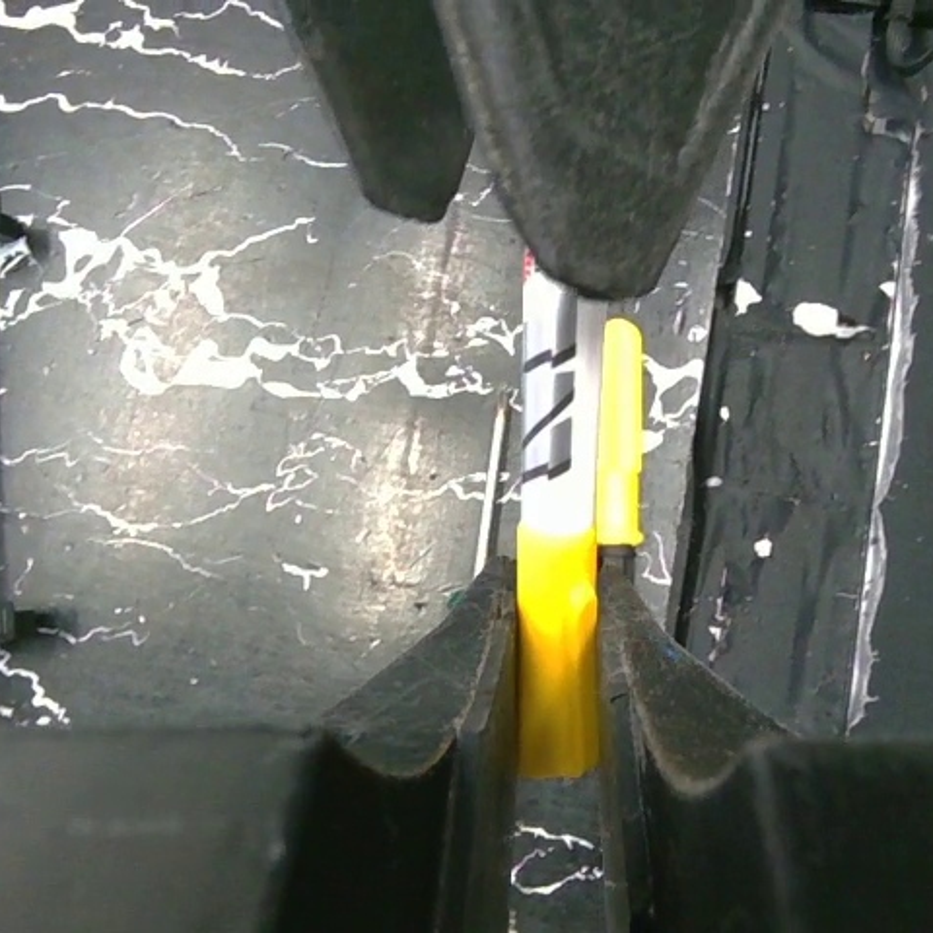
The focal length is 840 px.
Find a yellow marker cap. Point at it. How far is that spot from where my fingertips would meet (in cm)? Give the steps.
Where the fingertips would meet: at (556, 575), depth: about 14.9 cm
Yellow marker cap: at (628, 451), depth: about 29.7 cm
Ahead = object depth - fingertip depth = 29.7 - 14.9 = 14.8 cm
Right of the fingertips: about 2.3 cm
Down from the fingertips: about -2.6 cm
Straight-line distance = sqrt(ahead^2 + right^2 + down^2) = sqrt(14.8^2 + 2.3^2 + (-2.6)^2) = 15.2 cm
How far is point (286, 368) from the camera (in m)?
0.313
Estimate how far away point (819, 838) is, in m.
0.031
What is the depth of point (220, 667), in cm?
29.8
